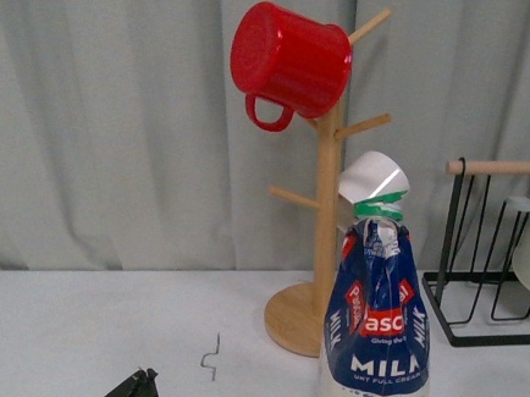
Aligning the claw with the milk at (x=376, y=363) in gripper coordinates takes 1.4in to the right and 4.9in down.
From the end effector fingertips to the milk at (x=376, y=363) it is 7.7in.
